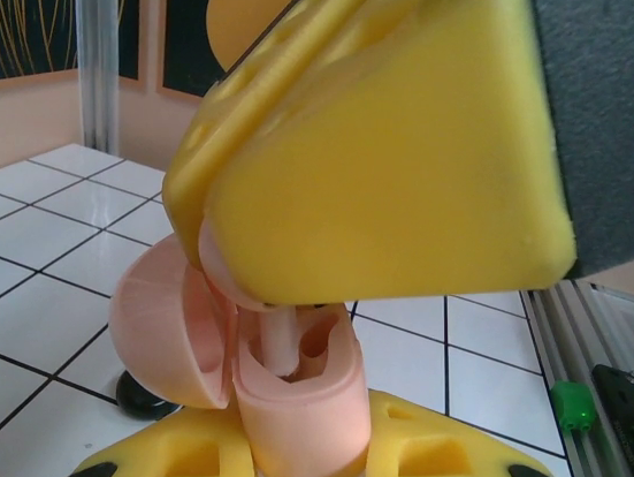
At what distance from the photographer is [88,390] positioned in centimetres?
32.6

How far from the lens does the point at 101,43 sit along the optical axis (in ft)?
2.220

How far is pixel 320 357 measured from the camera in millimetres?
73

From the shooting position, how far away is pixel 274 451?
0.063 m

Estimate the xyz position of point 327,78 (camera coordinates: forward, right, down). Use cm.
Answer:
(5.1, 0.1, -1.8)

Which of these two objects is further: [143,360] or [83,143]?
[83,143]

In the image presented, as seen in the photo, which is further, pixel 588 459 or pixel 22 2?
pixel 22 2

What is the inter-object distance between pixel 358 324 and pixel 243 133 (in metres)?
0.417

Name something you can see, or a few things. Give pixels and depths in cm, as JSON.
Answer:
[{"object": "open pink charging case", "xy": [306, 421], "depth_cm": 6.1}, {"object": "pink earbud", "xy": [277, 346], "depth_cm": 6.9}]

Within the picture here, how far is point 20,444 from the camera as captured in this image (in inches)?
11.01

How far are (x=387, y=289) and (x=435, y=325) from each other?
1.540 feet

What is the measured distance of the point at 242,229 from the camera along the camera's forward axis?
5.1 cm

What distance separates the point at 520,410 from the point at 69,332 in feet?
1.313

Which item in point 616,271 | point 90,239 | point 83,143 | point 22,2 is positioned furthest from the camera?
point 83,143

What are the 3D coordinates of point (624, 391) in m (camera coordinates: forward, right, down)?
(0.453, 0.302, 0.150)

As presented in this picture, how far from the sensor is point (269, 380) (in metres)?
0.065

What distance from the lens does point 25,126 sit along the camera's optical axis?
24.10 inches

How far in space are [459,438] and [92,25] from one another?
77.1cm
